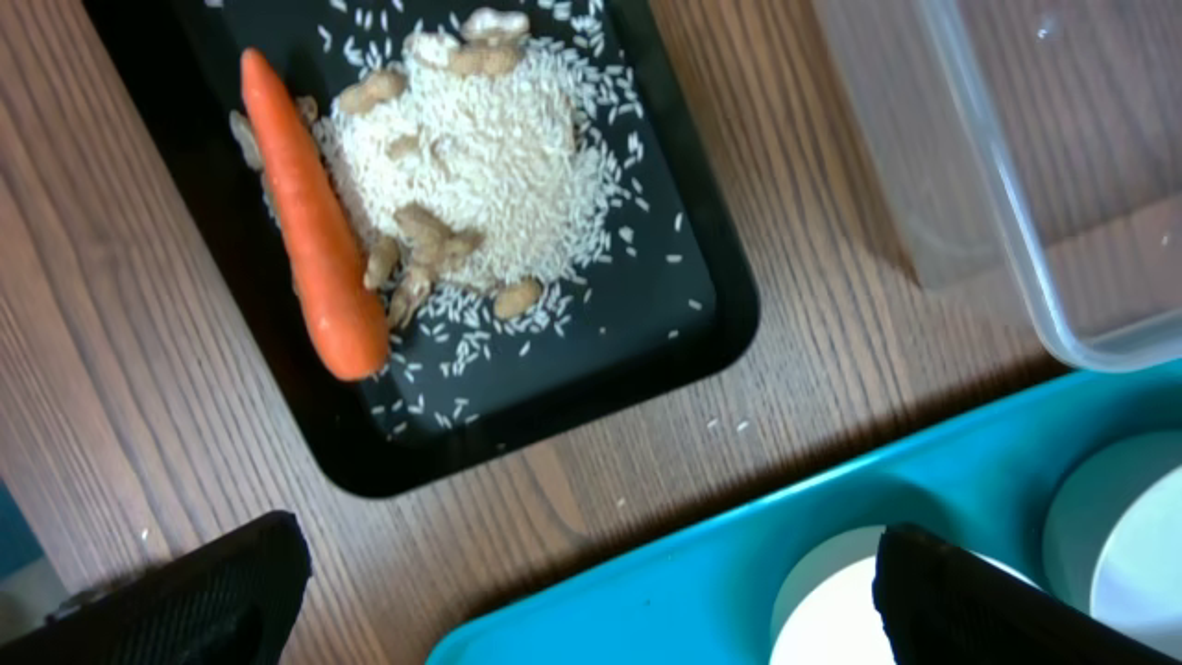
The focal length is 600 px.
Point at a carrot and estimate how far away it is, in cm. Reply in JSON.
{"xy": [342, 307], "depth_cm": 24.0}
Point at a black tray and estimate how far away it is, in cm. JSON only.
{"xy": [597, 370], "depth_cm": 26.9}
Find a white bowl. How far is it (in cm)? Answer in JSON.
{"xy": [1114, 519], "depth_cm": 22.2}
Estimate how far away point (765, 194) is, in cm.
25.6
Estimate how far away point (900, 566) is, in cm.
9.0
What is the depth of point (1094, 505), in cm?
23.8
